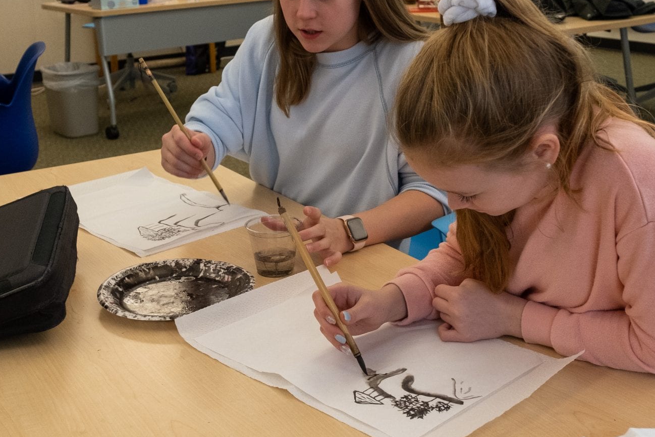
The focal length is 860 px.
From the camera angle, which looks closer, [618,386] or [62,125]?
[618,386]

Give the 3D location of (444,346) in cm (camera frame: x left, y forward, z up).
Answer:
(-14, 104, -15)

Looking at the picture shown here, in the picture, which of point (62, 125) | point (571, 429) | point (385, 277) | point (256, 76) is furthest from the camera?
point (62, 125)

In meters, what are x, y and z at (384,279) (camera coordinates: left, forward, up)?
(-0.08, 1.22, -0.08)

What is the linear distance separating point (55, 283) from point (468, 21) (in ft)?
1.91

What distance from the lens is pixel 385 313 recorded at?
41.5 inches

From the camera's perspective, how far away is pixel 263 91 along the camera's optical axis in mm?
1723

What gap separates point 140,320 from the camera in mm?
1108

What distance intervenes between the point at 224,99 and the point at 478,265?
77 centimetres

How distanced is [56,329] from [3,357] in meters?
0.09

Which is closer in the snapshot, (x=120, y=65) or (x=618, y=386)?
(x=618, y=386)

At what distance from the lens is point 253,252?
1317 mm

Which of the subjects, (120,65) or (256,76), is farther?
(120,65)

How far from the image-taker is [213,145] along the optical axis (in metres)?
1.62

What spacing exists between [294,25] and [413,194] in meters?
0.38

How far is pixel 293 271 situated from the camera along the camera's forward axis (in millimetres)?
1272

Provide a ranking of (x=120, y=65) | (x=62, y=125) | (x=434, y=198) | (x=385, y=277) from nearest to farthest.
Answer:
(x=385, y=277), (x=434, y=198), (x=62, y=125), (x=120, y=65)

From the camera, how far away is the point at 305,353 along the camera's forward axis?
3.36ft

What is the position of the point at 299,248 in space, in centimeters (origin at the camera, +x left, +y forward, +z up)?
(3, 99, -3)

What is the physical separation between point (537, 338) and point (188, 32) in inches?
156

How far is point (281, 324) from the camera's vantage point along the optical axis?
110 centimetres

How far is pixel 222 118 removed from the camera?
1.68m

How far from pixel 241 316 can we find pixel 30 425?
318mm
